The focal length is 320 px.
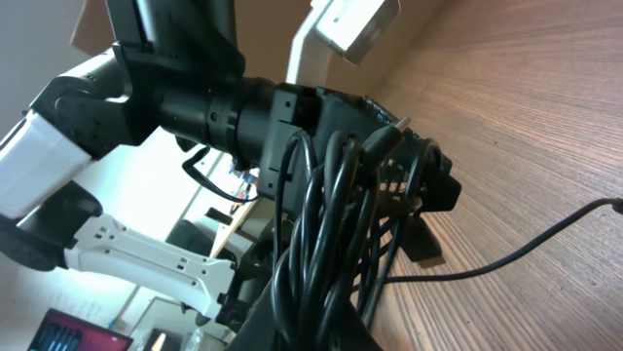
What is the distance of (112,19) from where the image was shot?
19.2 cm

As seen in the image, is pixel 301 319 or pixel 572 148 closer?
pixel 301 319

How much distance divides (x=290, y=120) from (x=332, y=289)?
0.343ft

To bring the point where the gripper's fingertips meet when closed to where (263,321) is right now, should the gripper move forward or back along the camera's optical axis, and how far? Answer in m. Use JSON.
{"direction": "back", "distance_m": 0.030}

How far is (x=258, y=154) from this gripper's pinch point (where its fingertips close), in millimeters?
117

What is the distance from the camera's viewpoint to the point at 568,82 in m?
0.339

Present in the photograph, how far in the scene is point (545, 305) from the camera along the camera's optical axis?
0.245 m

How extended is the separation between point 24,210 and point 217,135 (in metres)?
0.255

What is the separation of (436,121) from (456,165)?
0.125 metres

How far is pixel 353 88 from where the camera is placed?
0.875 metres

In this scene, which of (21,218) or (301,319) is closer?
(301,319)

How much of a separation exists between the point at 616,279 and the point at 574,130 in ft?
0.496

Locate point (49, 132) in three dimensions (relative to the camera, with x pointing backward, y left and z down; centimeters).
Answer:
(-23.6, 19.6, -3.2)

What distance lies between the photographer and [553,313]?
23.8 cm

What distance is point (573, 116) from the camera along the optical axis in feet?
1.026

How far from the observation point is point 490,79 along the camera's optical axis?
0.460 metres

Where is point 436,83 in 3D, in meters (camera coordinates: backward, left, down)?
(-0.592, -0.242, -0.172)

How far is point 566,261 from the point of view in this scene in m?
0.250

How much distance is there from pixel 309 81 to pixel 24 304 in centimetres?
369.4

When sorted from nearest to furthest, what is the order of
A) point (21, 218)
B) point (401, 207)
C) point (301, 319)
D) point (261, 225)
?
point (301, 319) → point (401, 207) → point (21, 218) → point (261, 225)

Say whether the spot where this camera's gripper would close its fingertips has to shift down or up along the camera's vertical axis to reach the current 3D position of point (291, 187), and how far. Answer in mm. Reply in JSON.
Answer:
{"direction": "up", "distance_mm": 28}

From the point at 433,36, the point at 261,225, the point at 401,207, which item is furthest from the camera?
the point at 261,225

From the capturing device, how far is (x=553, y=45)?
38.8cm

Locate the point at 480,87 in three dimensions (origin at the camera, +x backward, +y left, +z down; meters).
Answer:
(-0.471, -0.258, -0.131)

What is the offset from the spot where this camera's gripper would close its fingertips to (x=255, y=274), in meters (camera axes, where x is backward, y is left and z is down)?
(-0.332, 0.071, 0.100)

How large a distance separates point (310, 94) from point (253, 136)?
4.5 centimetres

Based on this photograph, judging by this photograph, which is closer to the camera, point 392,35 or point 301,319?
point 301,319
